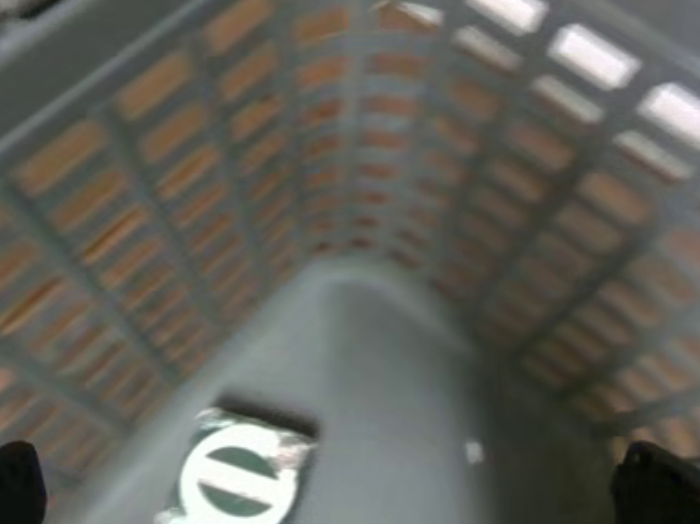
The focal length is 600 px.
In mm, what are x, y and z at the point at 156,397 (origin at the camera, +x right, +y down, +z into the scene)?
(-104, 73, 313)

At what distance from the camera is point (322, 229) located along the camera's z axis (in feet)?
1.133

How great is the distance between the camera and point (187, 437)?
33.3 centimetres

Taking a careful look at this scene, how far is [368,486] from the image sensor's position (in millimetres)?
333

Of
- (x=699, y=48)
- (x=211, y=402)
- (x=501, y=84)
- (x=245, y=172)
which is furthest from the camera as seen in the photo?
(x=211, y=402)

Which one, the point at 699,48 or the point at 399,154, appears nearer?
the point at 699,48

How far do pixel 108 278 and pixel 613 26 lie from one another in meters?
0.188

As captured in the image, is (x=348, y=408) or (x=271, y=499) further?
(x=348, y=408)

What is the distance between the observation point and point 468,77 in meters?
0.230

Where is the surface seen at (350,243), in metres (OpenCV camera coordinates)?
(0.000, -0.011, 0.363)

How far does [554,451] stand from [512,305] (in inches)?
3.99

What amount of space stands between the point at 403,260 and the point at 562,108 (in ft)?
0.525

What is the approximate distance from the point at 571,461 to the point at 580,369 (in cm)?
7.1

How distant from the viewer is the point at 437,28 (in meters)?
0.220

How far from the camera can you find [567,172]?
232mm

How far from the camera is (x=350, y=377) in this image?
0.356 metres

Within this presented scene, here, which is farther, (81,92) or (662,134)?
(662,134)

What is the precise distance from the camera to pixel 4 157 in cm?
14.6

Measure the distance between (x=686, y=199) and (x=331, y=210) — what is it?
0.178m

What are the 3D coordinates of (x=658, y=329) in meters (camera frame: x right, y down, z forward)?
(0.131, 0.029, 0.257)

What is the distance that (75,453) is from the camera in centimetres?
28.1

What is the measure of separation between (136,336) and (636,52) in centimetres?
21.9

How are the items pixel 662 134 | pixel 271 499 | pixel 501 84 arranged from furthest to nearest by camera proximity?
pixel 271 499 > pixel 501 84 > pixel 662 134
